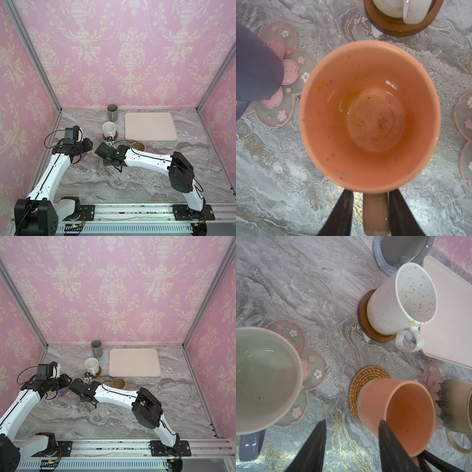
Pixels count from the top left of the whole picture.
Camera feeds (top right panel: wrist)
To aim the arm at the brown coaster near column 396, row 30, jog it four centimetres to the right and ten centimetres up.
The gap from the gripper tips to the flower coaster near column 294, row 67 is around nineteen centimetres.
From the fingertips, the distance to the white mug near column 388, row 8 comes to eighteen centimetres.
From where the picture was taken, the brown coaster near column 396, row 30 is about eighteen centimetres away.
